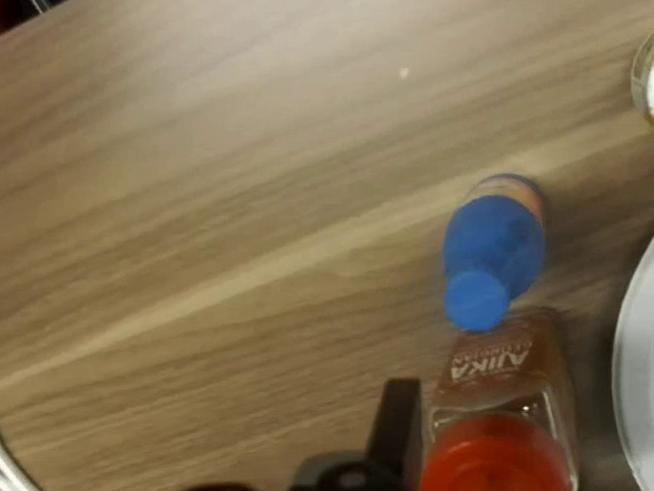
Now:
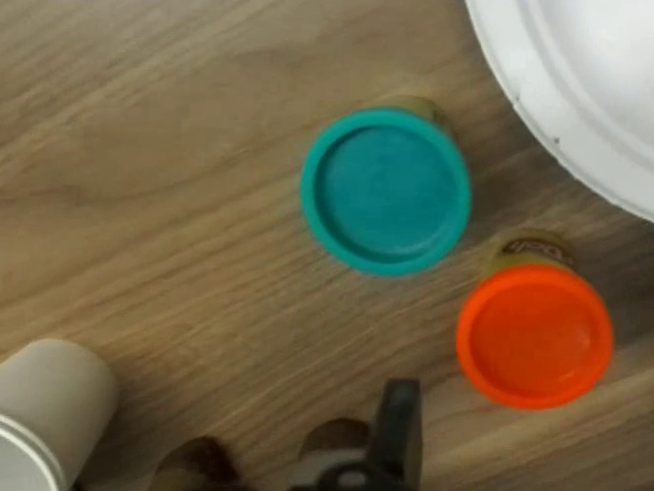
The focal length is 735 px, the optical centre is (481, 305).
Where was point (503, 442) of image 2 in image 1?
out of view
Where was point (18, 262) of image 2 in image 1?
out of view
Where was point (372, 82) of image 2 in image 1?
hidden
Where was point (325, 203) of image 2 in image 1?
out of view
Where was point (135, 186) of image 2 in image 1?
hidden
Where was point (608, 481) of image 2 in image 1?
out of view
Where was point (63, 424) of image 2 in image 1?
out of view
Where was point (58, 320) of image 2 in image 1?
out of view
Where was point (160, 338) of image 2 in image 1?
out of view
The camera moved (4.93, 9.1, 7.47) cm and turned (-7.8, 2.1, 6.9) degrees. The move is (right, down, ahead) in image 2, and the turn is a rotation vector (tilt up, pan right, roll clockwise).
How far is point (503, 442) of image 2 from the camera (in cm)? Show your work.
Match in image 1: out of view, so can't triangulate
Depth: about 32.3 cm
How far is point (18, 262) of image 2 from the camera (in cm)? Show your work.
Match in image 1: out of view, so can't triangulate
Depth: about 29.0 cm
